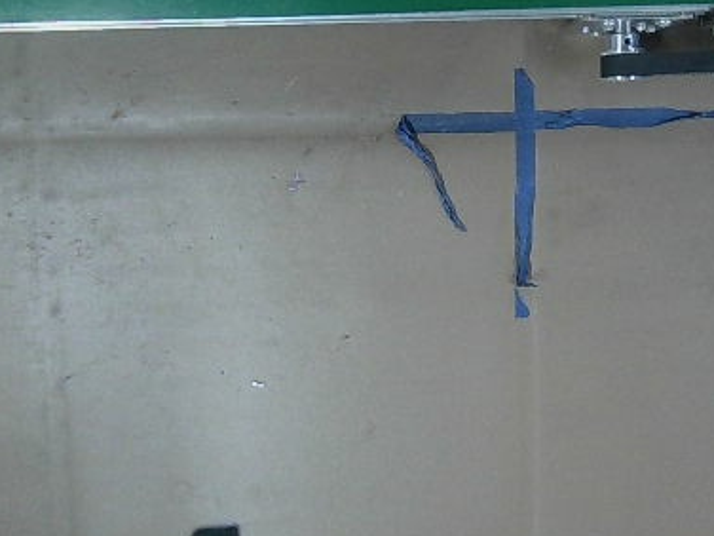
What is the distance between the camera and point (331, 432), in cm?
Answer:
approx. 47.5 centimetres
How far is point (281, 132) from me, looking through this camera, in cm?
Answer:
approx. 45.4 centimetres
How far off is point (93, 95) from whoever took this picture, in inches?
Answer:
approx. 18.1 inches
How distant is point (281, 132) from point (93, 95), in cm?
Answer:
approx. 9.7 centimetres
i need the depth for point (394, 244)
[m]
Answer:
approx. 0.457 metres
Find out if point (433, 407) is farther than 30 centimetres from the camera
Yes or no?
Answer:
yes
